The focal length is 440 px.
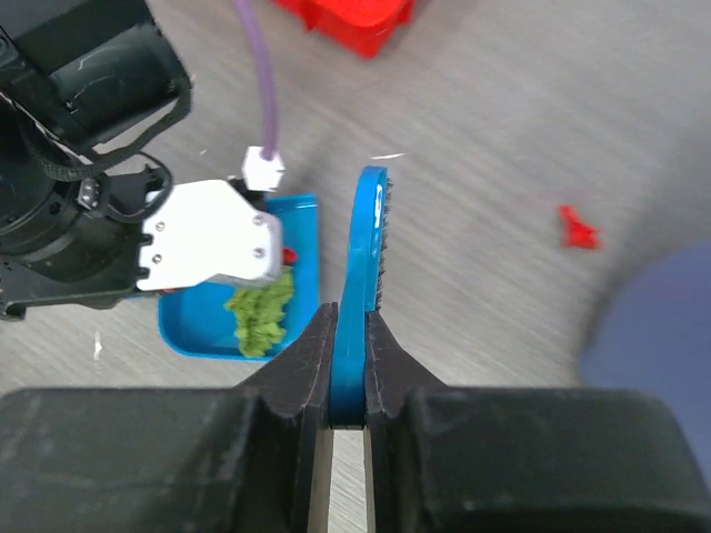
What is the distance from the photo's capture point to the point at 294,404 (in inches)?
2.76

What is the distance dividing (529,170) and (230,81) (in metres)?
0.269

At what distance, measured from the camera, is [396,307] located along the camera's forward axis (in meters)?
0.357

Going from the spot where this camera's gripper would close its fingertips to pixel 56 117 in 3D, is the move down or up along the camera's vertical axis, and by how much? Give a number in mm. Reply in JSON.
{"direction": "up", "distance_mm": 74}

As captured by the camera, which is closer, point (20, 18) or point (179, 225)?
point (20, 18)

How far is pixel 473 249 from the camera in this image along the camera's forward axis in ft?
1.178

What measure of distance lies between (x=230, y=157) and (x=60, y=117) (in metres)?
0.214

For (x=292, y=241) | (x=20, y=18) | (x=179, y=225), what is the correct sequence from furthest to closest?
(x=292, y=241)
(x=179, y=225)
(x=20, y=18)

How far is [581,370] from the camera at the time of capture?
0.345 m

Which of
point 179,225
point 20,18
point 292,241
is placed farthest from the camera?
point 292,241

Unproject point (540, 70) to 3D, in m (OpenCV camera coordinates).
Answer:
(0.157, -0.168, 0.370)

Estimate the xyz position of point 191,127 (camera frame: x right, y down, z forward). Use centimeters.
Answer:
(-14.4, -12.1, 37.7)

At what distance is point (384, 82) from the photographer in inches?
14.72

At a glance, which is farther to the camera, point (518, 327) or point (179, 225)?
point (518, 327)

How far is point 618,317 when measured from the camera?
13.30 inches

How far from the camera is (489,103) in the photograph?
369 millimetres

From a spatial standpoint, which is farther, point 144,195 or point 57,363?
point 57,363

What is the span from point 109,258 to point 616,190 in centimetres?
37.5

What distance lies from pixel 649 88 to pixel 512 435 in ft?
1.442

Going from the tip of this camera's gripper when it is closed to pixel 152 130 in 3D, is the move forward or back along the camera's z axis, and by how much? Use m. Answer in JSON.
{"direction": "forward", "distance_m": 0.041}

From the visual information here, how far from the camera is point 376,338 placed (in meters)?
0.112

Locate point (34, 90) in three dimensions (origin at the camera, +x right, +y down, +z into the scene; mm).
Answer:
(-113, -61, 151)

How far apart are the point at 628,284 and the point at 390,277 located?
0.636 feet

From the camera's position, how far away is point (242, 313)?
0.305 meters

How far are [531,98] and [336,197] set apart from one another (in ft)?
0.613

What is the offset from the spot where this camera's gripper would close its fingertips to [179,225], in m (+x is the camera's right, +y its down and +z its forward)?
(-0.093, -0.040, 0.086)

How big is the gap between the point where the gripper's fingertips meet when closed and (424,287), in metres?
0.217
